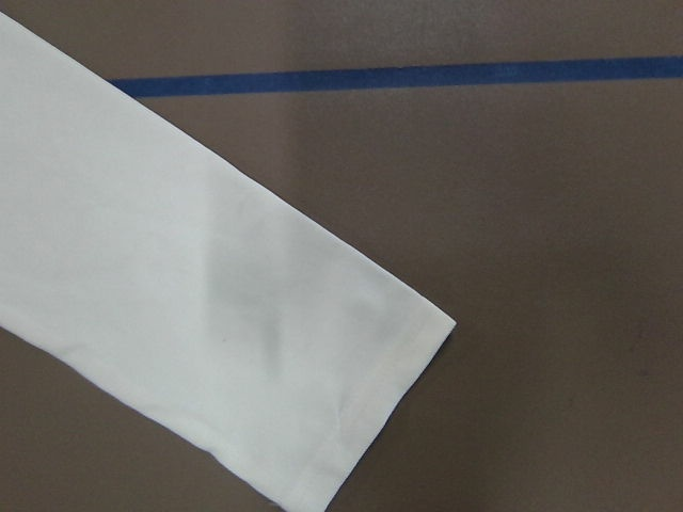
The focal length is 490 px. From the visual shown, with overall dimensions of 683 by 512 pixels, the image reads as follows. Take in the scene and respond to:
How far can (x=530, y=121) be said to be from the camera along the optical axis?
0.231 m

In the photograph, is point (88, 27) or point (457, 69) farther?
point (88, 27)

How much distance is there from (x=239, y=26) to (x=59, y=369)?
7.75 inches

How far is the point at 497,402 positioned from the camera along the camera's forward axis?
0.228 meters

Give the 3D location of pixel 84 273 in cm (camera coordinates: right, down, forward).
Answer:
(-13.1, 1.0, 25.1)

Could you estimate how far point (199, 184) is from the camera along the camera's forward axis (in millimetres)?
247

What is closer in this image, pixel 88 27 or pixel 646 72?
pixel 646 72

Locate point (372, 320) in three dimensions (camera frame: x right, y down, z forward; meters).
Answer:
(0.014, 0.031, 0.234)

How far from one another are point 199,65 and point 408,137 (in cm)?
11.2

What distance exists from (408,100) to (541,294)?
0.111 metres

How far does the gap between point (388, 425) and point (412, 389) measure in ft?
0.066

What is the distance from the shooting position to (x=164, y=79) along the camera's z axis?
0.252 meters

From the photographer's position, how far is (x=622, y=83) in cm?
22.7

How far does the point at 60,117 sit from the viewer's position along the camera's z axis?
257mm

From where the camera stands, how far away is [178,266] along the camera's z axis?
24.6 centimetres

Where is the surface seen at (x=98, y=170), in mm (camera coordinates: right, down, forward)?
(-125, -43, 253)

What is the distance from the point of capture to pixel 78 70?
10.11 inches

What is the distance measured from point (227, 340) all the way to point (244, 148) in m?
0.095

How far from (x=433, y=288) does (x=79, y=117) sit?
0.201 meters

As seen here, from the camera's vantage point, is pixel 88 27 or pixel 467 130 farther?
pixel 88 27

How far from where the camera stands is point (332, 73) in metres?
0.242
